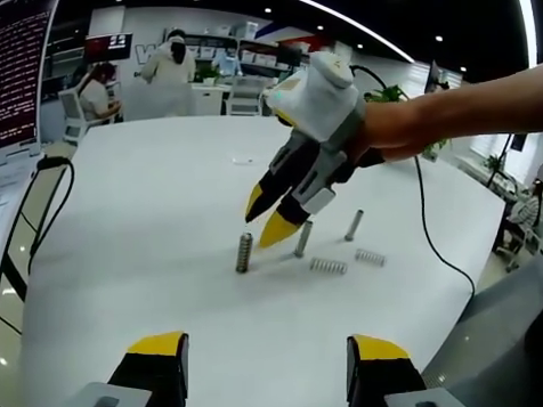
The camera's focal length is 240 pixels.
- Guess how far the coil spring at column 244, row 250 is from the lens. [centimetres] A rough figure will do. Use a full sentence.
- In camera coordinates, the coil spring at column 244, row 250 has a depth of 28 cm.
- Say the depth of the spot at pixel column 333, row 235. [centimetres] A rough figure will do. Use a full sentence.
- Along the camera's viewing axis, the spot at pixel column 333, row 235 is 41 cm out.
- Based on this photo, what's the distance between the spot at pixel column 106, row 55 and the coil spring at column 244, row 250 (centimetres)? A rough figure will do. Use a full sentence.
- The distance separating the spot at pixel column 106, row 55 and the coil spring at column 244, row 250 is roughly 341 cm.
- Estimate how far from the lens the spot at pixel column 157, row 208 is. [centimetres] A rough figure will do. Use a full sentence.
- The spot at pixel column 157, row 208 sits 39 cm from the camera.
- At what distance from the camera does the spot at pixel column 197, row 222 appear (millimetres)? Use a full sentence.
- In camera coordinates, the spot at pixel column 197, row 222 has a depth of 375 mm.
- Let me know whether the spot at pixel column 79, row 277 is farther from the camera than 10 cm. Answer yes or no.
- yes
